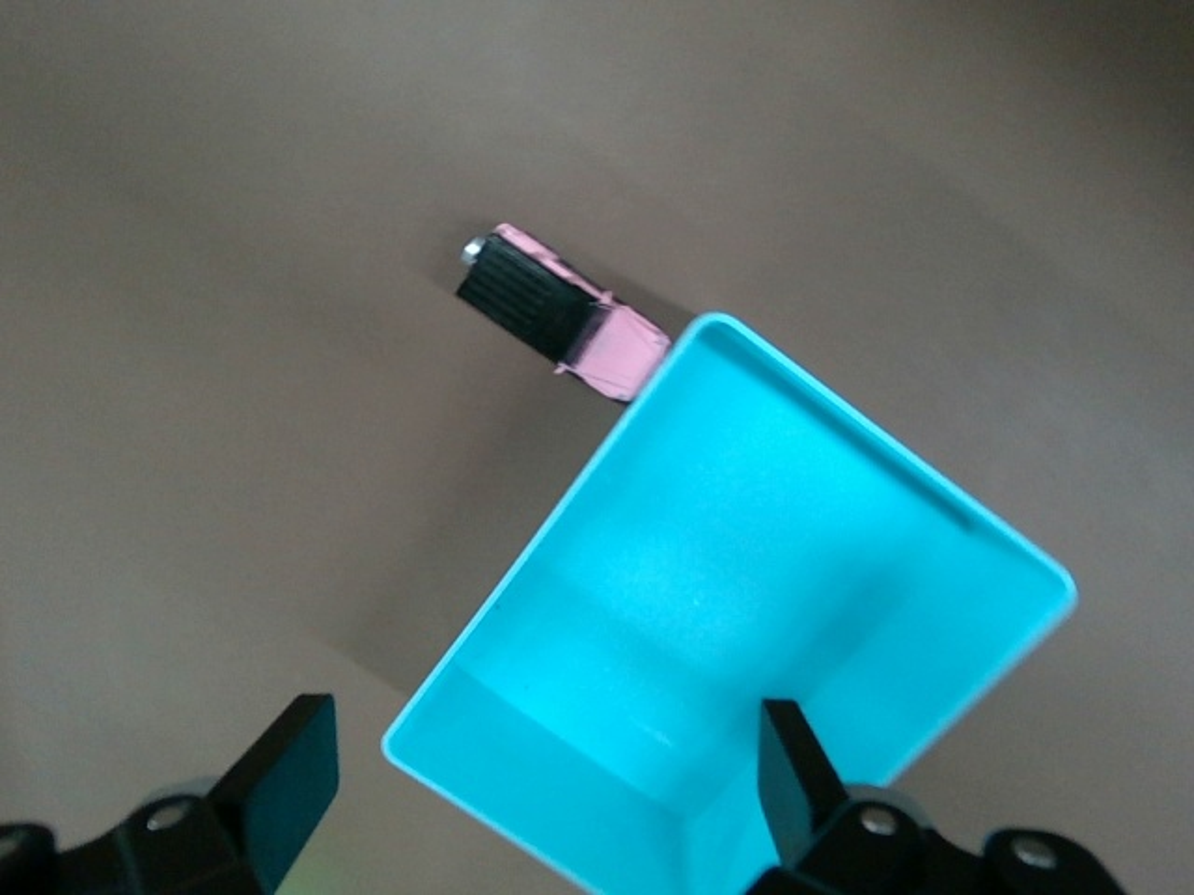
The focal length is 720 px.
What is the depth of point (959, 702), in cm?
38.8
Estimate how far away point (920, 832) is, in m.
0.10
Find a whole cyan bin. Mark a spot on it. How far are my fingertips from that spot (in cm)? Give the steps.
Where the fingertips would meet: at (554, 713), depth: about 16.4 cm
Whole cyan bin: at (749, 549), depth: about 46.0 cm
Forward = object depth - fingertip depth = 46.0 - 16.4 = 29.6 cm
Right of the fingertips: about 10.5 cm
Down from the fingertips: about 0.3 cm
Straight-line distance = sqrt(forward^2 + right^2 + down^2) = sqrt(29.6^2 + 10.5^2 + 0.3^2) = 31.4 cm
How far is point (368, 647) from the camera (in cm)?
50.2
